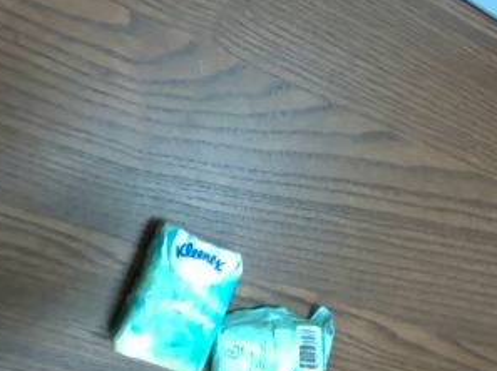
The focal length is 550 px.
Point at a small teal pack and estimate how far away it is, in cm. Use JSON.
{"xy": [188, 281], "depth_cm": 29.7}
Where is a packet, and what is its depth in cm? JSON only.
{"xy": [273, 346], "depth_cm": 32.3}
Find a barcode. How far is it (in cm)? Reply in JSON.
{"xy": [307, 333], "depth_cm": 33.2}
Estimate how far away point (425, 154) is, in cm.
37.5
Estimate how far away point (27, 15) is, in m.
0.285
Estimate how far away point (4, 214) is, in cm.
29.1
